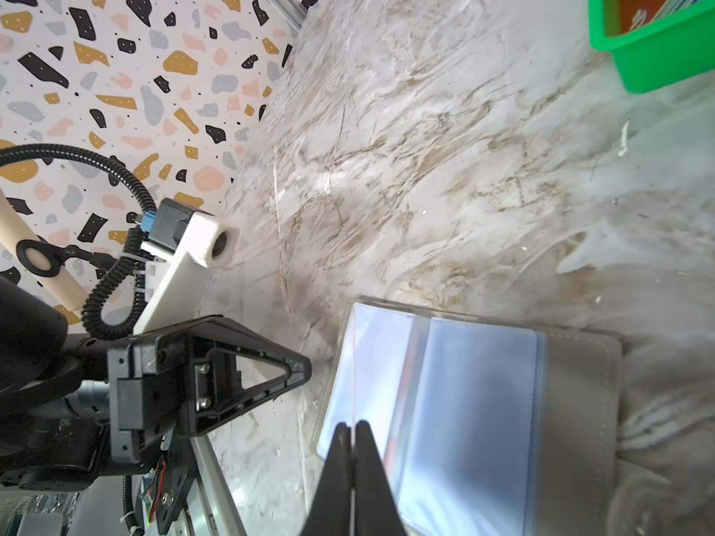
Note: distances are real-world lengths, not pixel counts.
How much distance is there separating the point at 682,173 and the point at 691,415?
0.295ft

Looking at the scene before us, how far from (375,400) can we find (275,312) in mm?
164

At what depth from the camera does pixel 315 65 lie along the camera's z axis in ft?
1.64

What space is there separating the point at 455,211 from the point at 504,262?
50 mm

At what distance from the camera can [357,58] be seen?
39.4 cm

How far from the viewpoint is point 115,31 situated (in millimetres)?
522

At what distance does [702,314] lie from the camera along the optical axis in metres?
0.11

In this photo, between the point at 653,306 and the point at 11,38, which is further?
the point at 11,38

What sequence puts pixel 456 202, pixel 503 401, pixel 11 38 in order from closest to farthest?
pixel 503 401, pixel 456 202, pixel 11 38

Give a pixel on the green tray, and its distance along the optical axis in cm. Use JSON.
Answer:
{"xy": [691, 50], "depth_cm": 12.5}

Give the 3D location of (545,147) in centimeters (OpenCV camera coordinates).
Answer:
(10.7, -6.5, 17.3)

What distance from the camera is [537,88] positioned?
19.0 cm

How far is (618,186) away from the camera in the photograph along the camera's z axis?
14.2 cm

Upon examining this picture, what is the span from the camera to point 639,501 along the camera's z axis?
10.6 cm

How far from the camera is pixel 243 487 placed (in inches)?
10.09

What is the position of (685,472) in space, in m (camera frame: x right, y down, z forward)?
(0.108, 0.063, 0.101)

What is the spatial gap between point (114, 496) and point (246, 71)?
77.8 cm

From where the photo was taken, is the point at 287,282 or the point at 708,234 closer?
the point at 708,234
